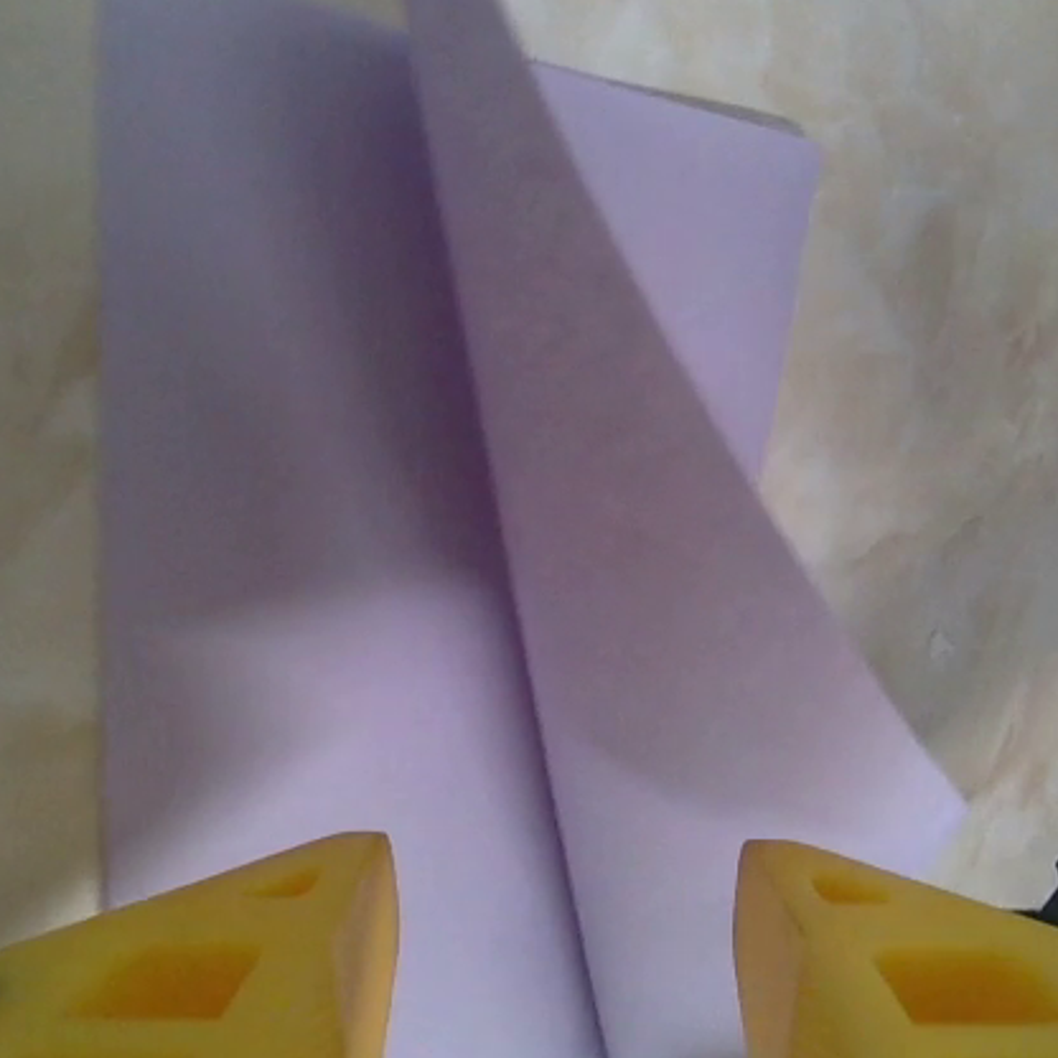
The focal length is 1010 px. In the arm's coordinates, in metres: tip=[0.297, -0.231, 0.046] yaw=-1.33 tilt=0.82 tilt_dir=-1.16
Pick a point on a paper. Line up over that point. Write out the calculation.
Paper: pixel (441, 347)
Where the gripper would land: (365, 760)
Error right in the image: about 0.012 m
Error up in the image: about 0.045 m
Image right, in the arm's axes = (cos(yaw), sin(yaw)) = (cos(-1.33), sin(-1.33)) = (0.238, -0.971)
Image up, in the arm's axes = (-sin(yaw), cos(yaw)) = (0.971, 0.238)
Move = error right * image right + error up * image up = 0.012 * (0.238, -0.971) + 0.045 * (0.971, 0.238) = (0.047, -0.001) m
Target = tip + move = (0.297, -0.231) + (0.047, -0.001) = (0.344, -0.232) m
Distance to move = sqrt(0.047^2 + (-0.001)^2) = 0.047 m
Lined up before the move (within 0.02 m)? 0.047 >= 0.02, so no
